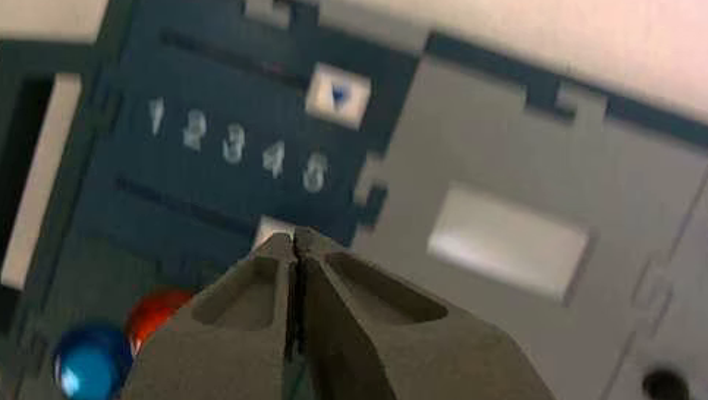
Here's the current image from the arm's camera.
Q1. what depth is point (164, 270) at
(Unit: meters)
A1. Around 0.225m.

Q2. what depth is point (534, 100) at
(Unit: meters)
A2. Around 0.218m.

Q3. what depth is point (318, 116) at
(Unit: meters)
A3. Around 0.216m.

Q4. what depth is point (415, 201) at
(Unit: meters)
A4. Around 0.223m.

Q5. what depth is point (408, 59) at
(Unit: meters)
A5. Around 0.214m.

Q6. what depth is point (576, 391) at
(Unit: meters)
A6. Around 0.236m.

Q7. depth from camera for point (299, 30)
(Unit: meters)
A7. Around 0.211m.

